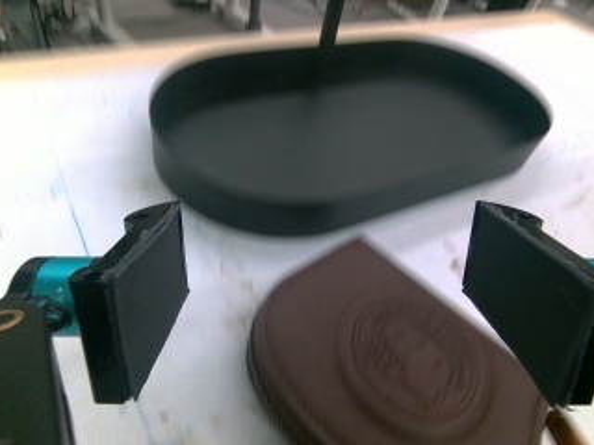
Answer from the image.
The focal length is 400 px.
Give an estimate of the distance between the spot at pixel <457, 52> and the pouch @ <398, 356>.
0.304 m.
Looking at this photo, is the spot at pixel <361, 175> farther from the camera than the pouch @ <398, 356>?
Yes.
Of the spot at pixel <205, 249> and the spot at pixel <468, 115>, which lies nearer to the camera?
The spot at pixel <205, 249>.
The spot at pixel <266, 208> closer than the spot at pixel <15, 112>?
Yes.
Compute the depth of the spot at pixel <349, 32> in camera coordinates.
0.428 m.
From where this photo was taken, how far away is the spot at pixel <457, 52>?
0.355 m.
